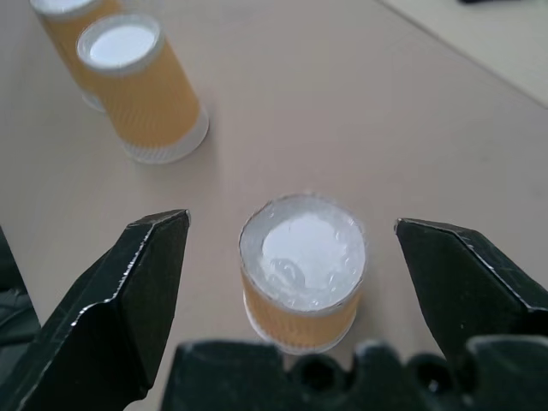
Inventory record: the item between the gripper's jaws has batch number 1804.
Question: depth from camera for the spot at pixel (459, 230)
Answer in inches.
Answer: Approximately 3.0 inches.

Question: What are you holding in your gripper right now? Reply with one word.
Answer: Nothing

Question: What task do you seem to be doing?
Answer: I seem to be lining up my open gripper to pick up a cup-like cylinder.

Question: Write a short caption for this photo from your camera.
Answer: A robot gripper is open around an orange-and-white cylinder on a pale surface, with two similar ones nearby.

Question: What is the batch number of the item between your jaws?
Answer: The item between my jaws has batch number 1804.

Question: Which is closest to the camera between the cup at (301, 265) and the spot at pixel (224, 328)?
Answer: The cup at (301, 265).

